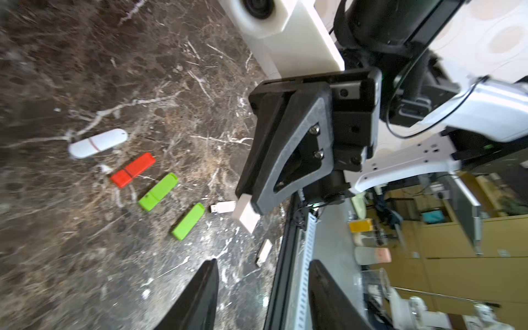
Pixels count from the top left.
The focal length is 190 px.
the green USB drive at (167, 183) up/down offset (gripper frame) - Down by 0.056 m
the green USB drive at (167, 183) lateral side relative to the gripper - Left
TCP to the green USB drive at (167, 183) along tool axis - 0.166 m
